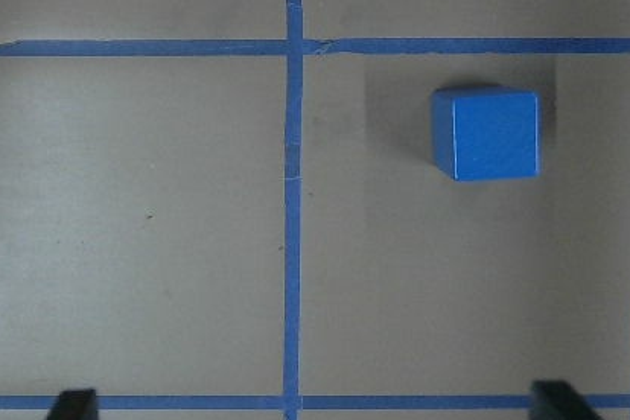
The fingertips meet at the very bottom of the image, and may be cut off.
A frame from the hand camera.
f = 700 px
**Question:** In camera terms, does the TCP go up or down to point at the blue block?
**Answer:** Up.

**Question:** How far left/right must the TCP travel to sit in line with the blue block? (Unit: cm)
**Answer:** 11.8 centimeters right.

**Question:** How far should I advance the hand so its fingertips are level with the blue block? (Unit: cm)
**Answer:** 24.7 centimeters.

